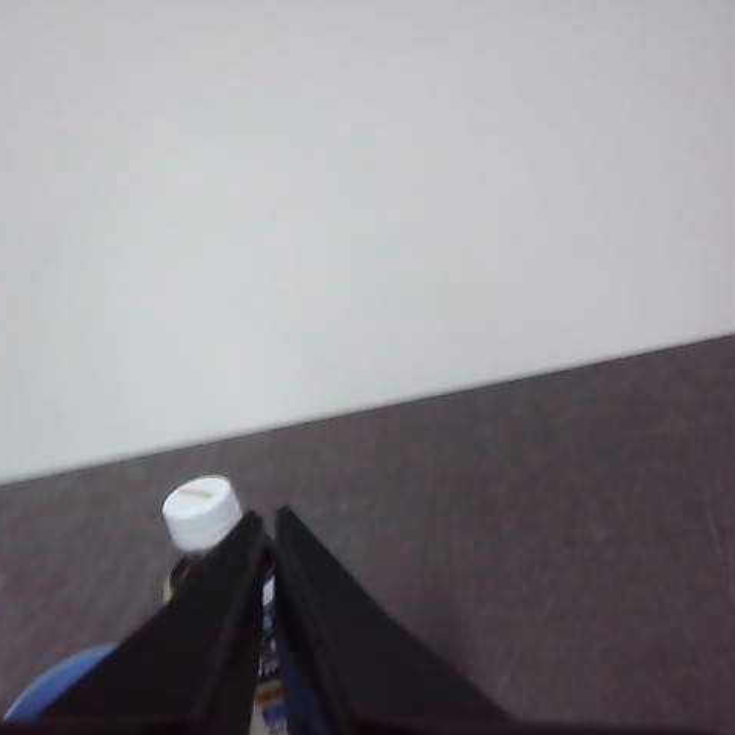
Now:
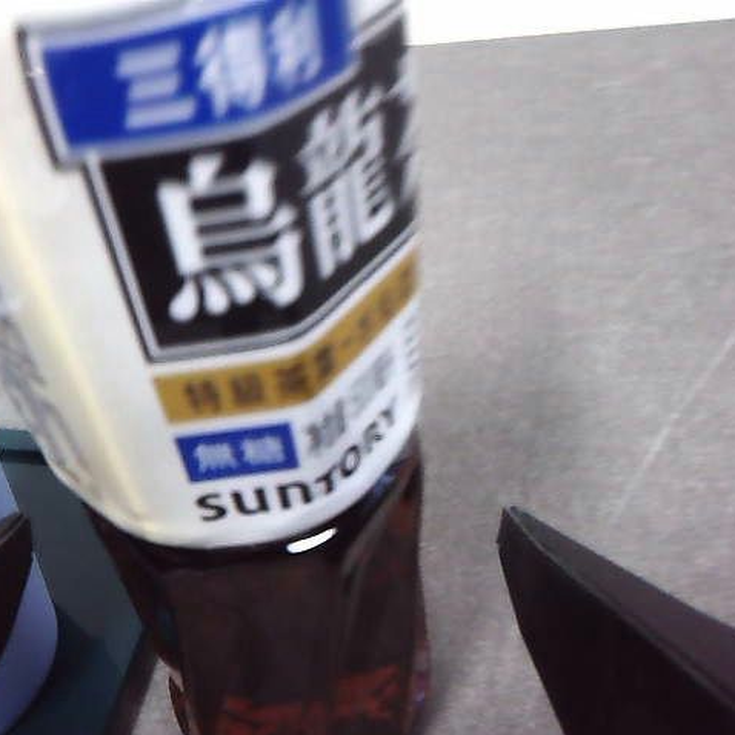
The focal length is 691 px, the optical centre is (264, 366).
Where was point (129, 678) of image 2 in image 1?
out of view
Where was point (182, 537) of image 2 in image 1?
out of view
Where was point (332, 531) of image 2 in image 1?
out of view
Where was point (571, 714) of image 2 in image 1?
on the gripper
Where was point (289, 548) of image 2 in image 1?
out of view
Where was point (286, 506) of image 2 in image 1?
out of view
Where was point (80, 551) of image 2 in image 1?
out of view
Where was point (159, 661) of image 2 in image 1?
out of view
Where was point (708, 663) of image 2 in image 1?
on the gripper
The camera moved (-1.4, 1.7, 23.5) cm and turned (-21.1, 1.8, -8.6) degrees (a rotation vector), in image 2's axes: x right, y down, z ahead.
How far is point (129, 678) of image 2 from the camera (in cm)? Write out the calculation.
Match in image 1: out of view, so can't triangulate
Estimated depth ≈ 18.2 cm
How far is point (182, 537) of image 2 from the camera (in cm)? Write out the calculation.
Match in image 1: out of view, so can't triangulate
Estimated depth ≈ 9.4 cm
